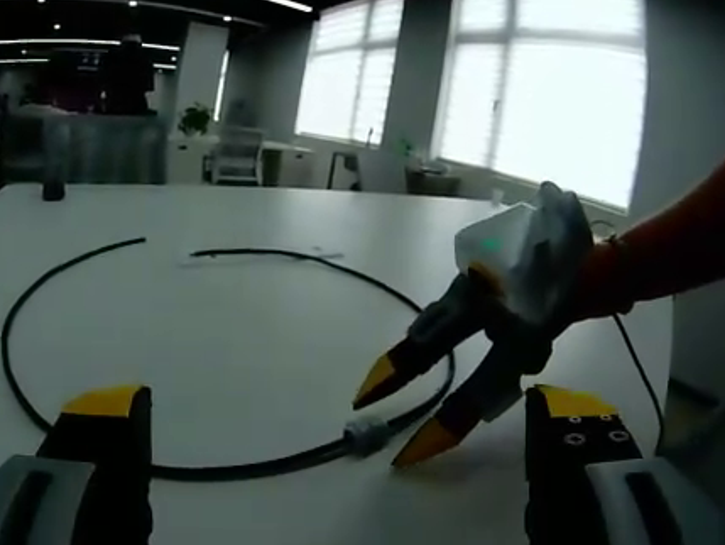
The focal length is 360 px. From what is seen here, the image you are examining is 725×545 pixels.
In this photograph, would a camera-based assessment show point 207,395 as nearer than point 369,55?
Yes

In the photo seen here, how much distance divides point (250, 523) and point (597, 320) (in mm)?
616

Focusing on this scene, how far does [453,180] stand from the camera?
2.919 m

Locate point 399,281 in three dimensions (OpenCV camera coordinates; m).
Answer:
(0.060, 0.015, 0.580)

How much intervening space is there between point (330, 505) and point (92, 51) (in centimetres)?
377.1

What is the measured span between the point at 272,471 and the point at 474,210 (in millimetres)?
1468

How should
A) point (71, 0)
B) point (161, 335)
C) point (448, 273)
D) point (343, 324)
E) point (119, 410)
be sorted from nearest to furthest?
point (119, 410) → point (161, 335) → point (343, 324) → point (448, 273) → point (71, 0)

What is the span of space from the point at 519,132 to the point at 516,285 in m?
2.822

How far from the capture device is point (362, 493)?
0.673 feet

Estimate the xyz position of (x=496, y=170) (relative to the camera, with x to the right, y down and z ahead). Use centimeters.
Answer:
(111.2, -81.5, 272.7)

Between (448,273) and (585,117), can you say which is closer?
(448,273)

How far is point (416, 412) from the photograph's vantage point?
0.289 metres

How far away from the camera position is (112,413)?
7.7 centimetres

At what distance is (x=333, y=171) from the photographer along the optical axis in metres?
3.558

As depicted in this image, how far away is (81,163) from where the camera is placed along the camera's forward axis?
0.853 meters

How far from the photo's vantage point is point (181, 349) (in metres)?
0.302

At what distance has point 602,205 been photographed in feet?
6.665

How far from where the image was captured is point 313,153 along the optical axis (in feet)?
12.046

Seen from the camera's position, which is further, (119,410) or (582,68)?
(582,68)

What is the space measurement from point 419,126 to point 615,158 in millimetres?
1923

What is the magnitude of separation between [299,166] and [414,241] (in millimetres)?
3014

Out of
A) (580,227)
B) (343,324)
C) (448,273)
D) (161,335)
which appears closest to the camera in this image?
(580,227)

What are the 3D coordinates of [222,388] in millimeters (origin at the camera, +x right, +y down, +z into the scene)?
(-114, 99, 271)
